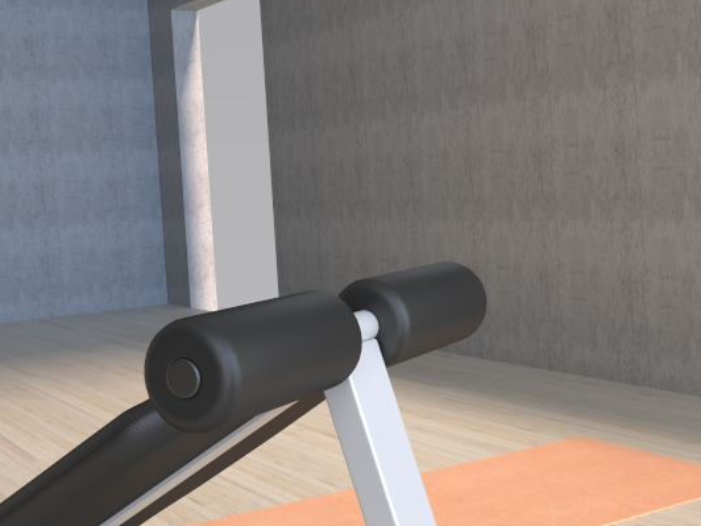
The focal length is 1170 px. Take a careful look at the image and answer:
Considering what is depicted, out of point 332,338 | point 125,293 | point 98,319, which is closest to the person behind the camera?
point 332,338

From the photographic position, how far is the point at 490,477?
10.4 feet

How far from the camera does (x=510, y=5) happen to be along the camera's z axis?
477 cm

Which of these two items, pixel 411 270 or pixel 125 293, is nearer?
pixel 411 270

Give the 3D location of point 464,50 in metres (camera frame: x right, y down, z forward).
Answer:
(0.50, -0.93, 5.09)

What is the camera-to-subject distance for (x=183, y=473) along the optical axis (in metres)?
1.10

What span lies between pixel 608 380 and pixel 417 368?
0.93 metres

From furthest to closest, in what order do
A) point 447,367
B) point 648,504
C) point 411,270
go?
1. point 447,367
2. point 648,504
3. point 411,270

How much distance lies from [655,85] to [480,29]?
1.11 meters

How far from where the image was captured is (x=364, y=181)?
19.6 ft

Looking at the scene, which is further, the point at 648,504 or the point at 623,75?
the point at 623,75

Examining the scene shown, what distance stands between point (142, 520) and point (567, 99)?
11.4 ft

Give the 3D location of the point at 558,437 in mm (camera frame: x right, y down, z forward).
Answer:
(643, 539, 3596)

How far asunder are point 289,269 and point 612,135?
2.91 m

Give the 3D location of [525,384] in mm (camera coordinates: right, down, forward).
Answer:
(677, 470, 4507)

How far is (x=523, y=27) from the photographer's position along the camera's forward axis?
4.71 meters

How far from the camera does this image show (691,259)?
157 inches

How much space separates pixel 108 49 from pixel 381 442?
25.5ft

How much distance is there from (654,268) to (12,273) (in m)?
5.20

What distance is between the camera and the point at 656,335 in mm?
4186

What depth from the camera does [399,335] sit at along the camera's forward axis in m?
1.03

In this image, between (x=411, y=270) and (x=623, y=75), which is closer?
(x=411, y=270)

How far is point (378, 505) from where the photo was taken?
38.5 inches
